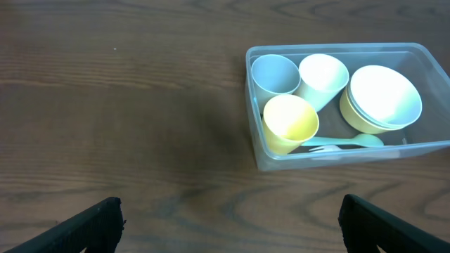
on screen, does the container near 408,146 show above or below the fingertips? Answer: above
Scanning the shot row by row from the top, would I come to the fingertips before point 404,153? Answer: no
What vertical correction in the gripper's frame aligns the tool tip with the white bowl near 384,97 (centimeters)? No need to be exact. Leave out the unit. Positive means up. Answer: -6
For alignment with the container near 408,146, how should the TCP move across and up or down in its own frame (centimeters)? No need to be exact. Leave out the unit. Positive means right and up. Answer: (24, -8)
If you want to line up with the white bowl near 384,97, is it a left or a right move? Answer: right
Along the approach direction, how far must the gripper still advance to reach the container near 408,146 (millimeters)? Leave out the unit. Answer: 187
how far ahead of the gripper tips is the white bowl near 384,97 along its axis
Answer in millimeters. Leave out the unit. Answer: 320
